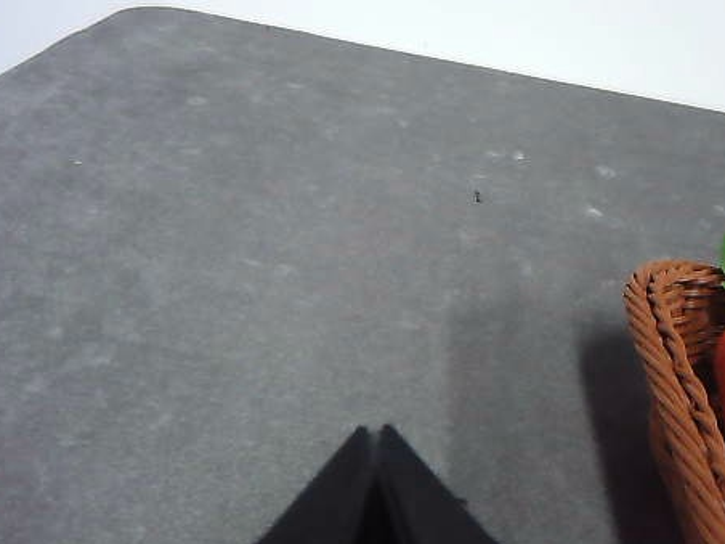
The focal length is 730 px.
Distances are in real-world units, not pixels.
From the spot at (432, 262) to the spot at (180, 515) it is 0.207 metres.
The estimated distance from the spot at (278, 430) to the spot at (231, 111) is 0.319 metres.
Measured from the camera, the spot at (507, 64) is 0.720 metres away.
